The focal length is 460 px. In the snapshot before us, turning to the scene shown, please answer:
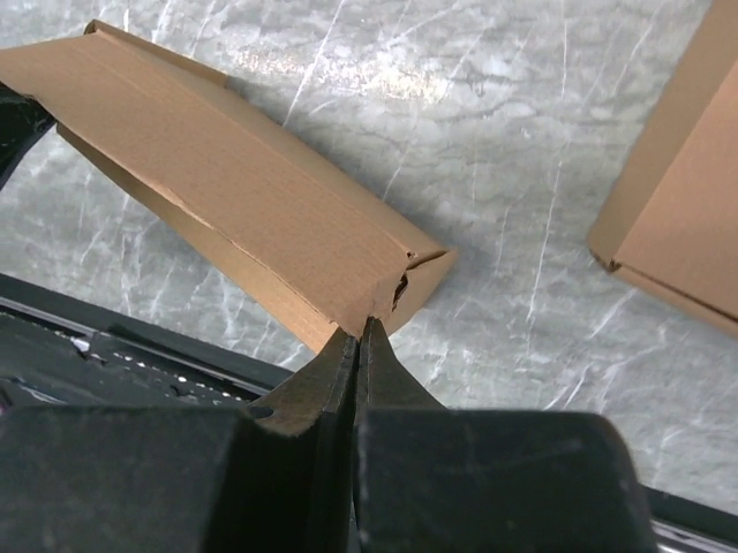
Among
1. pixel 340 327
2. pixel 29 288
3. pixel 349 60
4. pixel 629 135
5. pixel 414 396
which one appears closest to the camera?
pixel 414 396

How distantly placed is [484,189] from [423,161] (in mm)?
38

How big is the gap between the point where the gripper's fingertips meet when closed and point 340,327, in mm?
18

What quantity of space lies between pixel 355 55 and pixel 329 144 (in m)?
0.051

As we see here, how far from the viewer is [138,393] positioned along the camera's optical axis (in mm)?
358

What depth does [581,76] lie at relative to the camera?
22.4 centimetres

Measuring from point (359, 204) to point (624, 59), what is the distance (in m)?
0.151

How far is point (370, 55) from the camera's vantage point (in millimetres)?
252

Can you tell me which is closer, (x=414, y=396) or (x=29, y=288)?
(x=414, y=396)

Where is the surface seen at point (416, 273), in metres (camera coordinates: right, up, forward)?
(0.015, 0.000, 0.179)

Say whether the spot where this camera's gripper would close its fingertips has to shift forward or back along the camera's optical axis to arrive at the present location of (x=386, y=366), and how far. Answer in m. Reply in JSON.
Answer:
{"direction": "back", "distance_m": 0.048}

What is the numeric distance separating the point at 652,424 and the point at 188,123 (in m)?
0.278

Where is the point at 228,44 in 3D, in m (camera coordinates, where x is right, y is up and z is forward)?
(-0.091, 0.140, 0.275)

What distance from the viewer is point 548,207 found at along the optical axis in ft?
0.793

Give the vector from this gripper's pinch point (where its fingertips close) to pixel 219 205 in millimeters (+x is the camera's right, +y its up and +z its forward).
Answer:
(-48, 42, 4)

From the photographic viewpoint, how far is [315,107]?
10.52 inches

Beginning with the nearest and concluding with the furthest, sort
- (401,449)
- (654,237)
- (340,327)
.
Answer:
(401,449)
(340,327)
(654,237)

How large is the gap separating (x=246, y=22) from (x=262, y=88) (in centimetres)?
3.9

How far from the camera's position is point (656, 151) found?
190 millimetres

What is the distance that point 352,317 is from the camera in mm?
142

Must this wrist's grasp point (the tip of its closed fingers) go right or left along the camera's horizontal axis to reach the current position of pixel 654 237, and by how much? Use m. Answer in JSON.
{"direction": "right", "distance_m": 0.113}

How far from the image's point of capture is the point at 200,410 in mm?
34

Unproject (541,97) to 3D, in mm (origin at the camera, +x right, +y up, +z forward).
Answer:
(84, 91, 231)

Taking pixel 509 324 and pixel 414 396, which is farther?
pixel 509 324

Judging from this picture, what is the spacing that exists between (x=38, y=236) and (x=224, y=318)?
0.580ft

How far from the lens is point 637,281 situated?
180mm

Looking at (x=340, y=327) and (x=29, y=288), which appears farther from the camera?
(x=29, y=288)
